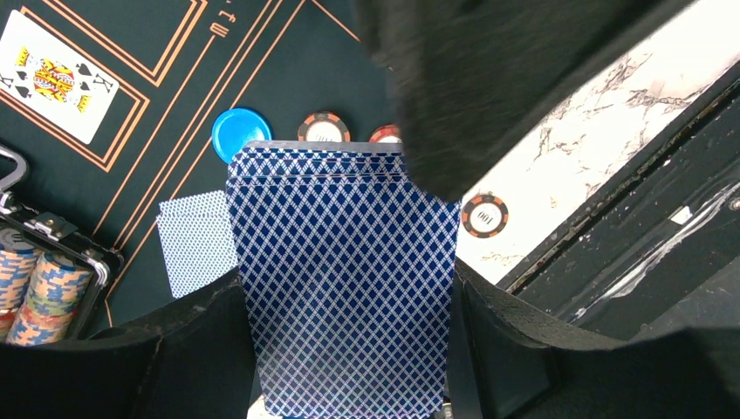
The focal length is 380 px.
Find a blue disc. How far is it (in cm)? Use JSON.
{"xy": [240, 126], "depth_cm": 30.8}
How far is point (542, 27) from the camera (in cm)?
5.5
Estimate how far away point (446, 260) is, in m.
0.109
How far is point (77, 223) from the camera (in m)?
0.346
